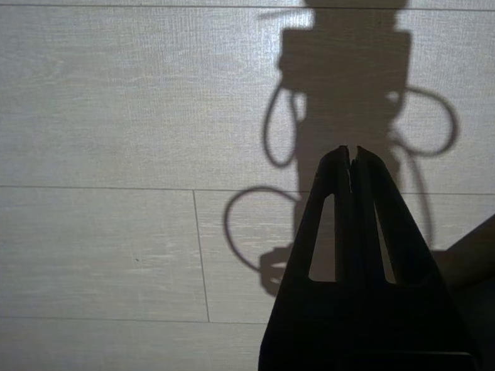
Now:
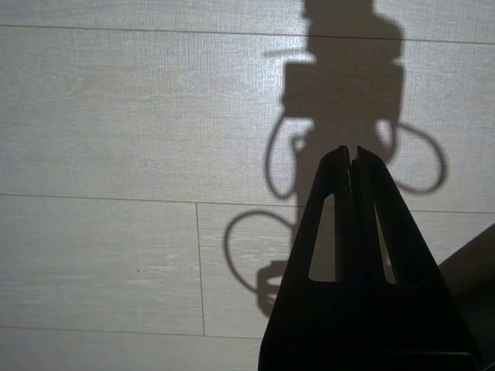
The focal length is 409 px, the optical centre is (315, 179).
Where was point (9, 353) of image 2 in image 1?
[14, 342]
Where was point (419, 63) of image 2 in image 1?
[429, 35]
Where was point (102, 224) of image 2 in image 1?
[96, 214]
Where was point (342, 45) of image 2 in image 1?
[343, 17]
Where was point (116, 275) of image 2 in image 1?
[115, 265]
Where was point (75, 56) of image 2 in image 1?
[53, 37]
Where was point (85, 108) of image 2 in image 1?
[68, 93]
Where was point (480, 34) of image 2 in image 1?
out of view
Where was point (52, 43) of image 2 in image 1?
[27, 23]
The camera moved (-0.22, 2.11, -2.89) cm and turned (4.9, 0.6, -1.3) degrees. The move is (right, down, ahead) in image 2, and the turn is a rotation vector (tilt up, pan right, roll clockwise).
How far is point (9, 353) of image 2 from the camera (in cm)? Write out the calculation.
Match in image 1: (14, 342)
Lens distortion: small
With the camera's turn undone = (14, 342) rotated by (-4.9, -0.6, 1.3) degrees = (-9, 378)
Parallax in y = 378 - 353 = 25 px
Pixels from centre = 378 - 179 = 199 px
Depth = (focal length × move down - pixels from centre × move ahead) / parallax = (409 × 2.11 - 199 × (-2.89)) / 25 = (862.99 - (-575.11)) / 25 = 1438.1 / 25 = 57.5 cm
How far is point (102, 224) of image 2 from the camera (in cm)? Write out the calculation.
Match in image 1: (96, 214)
Lens distortion: small
With the camera's turn undone = (96, 214) rotated by (-4.9, -0.6, 1.3) degrees = (87, 245)
Parallax in y = 245 - 224 = 21 px
Pixels from centre = 245 - 179 = 66 px
Depth = (focal length × move down - pixels from centre × move ahead) / parallax = (409 × 2.11 - 66 × (-2.89)) / 21 = (862.99 - (-190.74)) / 21 = 1053.73 / 21 = 50.2 cm
